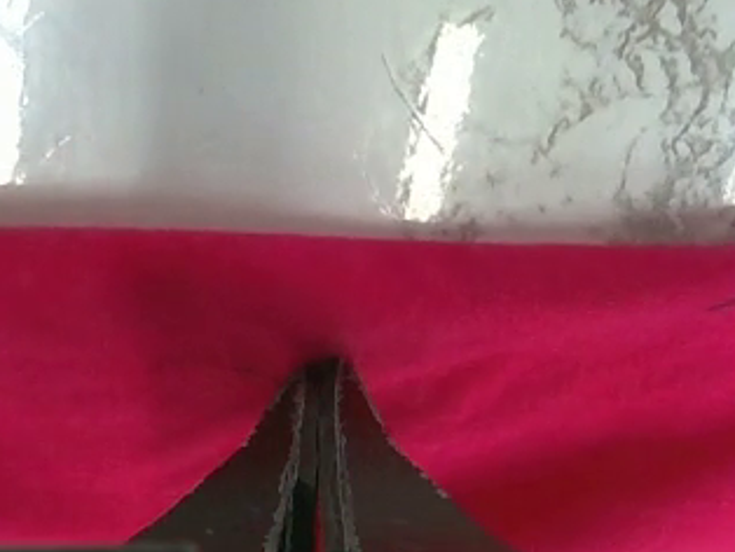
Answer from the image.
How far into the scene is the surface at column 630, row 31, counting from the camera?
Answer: roughly 134mm
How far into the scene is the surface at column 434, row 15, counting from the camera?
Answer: roughly 129mm
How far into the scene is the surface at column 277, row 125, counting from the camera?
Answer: roughly 132mm
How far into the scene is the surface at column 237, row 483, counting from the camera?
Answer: roughly 96mm
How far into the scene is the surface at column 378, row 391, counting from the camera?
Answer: roughly 149mm
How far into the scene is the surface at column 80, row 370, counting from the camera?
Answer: roughly 136mm
